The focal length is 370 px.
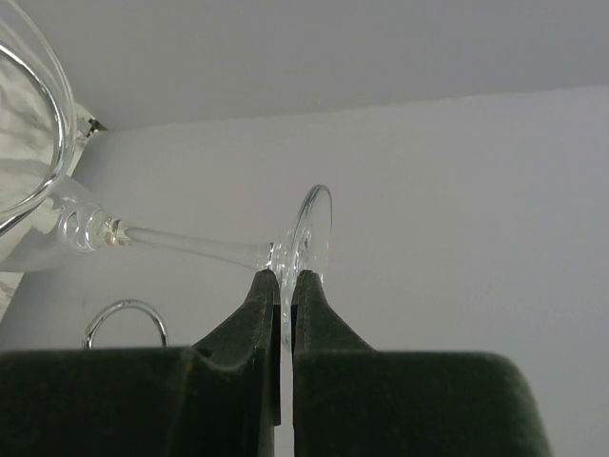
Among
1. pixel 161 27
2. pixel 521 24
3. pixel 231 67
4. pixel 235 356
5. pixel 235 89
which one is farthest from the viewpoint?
pixel 235 89

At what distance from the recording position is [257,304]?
0.344 ft

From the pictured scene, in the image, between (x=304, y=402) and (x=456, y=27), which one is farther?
(x=456, y=27)

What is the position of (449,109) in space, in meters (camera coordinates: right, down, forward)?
(0.156, -0.132, 0.407)

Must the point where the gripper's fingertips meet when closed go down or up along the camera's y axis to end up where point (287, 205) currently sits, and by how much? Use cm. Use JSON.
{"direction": "up", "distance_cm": 4.8}

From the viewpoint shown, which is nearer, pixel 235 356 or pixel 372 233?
pixel 235 356

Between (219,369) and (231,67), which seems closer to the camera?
(219,369)

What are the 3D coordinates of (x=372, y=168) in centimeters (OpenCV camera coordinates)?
(7.1, -6.8, 40.8)

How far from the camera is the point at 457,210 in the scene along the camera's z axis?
361mm

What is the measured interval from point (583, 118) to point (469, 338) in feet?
0.802

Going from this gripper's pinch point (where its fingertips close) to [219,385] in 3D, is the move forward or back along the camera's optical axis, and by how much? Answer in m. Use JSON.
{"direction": "back", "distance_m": 0.106}

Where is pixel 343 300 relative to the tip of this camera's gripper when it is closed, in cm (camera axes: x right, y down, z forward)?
(4.0, 4.7, 20.8)

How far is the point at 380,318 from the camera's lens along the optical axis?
33.9 cm

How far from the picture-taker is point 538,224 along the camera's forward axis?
33.2cm

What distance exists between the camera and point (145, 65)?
1.414 ft

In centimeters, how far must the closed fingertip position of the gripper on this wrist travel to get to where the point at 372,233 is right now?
23.9

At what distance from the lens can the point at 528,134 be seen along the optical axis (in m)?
0.370

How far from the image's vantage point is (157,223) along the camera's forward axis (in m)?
0.462

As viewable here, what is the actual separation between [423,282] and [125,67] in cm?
41.5

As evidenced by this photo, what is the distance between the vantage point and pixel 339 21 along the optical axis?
1.128 feet

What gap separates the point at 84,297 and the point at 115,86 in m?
0.267

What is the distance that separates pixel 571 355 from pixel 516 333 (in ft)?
0.129

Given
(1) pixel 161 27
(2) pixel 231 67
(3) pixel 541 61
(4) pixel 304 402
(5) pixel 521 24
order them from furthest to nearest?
(2) pixel 231 67 → (1) pixel 161 27 → (3) pixel 541 61 → (5) pixel 521 24 → (4) pixel 304 402

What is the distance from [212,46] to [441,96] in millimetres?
253

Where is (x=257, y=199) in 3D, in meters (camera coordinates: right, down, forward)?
(-0.058, -0.036, 0.434)

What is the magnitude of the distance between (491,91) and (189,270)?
1.251 feet

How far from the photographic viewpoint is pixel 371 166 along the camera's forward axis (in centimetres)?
40.9
